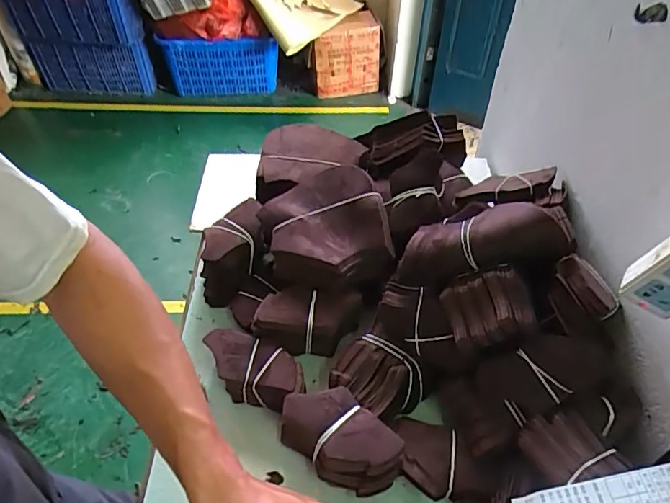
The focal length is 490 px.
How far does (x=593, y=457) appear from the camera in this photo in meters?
0.469

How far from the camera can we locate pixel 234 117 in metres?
2.492

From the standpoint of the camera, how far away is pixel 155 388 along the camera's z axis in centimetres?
35.4

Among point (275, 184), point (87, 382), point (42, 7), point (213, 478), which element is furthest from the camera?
point (42, 7)

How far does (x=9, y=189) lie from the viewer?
0.985 ft

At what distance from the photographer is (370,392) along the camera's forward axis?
575mm

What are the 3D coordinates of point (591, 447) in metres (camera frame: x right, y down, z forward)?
(0.248, 0.190, 0.474)

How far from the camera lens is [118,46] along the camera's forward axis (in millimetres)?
2368

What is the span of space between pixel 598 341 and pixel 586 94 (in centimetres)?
47.2

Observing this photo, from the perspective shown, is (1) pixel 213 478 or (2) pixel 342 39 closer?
(1) pixel 213 478

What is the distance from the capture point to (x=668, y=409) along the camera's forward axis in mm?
500

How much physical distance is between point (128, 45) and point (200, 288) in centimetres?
211.0

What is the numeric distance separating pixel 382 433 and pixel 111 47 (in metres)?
2.452

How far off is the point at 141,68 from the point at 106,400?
68.49 inches

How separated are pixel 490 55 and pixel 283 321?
2.009 m

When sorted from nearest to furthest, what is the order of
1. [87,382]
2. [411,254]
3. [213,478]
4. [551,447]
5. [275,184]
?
[213,478], [551,447], [411,254], [275,184], [87,382]

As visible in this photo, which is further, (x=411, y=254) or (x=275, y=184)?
(x=275, y=184)

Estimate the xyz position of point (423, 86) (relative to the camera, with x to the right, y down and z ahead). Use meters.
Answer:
(0.453, -0.837, 2.495)

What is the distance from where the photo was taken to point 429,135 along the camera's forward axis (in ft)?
2.667

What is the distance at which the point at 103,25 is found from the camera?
226.2 cm

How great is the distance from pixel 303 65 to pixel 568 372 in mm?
2366

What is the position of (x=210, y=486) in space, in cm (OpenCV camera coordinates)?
(-8.7, 16.2, 34.0)

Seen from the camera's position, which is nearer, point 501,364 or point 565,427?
point 565,427
